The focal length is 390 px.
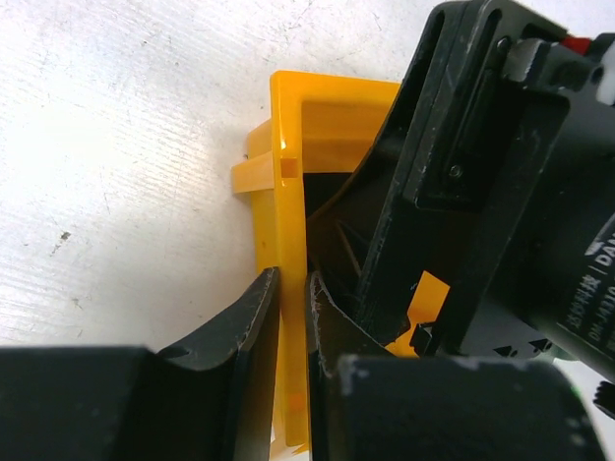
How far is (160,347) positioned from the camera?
20.0cm

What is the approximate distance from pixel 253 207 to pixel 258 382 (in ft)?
0.414

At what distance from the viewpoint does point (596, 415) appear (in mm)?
356

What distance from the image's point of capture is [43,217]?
0.176 metres

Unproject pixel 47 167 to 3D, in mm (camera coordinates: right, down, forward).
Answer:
(-120, -29, 176)

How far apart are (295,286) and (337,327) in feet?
0.178

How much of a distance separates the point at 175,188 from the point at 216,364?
0.506ft

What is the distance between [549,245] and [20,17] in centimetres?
22.3

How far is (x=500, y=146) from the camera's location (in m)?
0.103

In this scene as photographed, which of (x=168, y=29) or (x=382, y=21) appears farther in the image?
(x=382, y=21)

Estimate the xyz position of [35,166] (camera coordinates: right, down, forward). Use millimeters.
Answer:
(-124, -29, 174)

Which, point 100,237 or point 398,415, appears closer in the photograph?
point 398,415

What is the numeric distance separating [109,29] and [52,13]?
23 millimetres

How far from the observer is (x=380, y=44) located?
0.794 ft

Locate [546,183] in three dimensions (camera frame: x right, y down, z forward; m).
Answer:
(0.056, -0.011, 0.091)

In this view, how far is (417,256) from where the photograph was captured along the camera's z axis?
0.119 metres

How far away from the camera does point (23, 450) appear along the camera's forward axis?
0.029m

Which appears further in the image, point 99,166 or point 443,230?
point 99,166

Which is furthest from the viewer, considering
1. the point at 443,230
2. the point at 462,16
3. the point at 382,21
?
the point at 382,21

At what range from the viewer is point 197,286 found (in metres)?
0.205

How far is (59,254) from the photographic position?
0.179 meters

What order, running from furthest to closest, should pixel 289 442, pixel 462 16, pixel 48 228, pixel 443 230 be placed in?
pixel 48 228, pixel 289 442, pixel 443 230, pixel 462 16

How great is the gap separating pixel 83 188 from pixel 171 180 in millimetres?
41
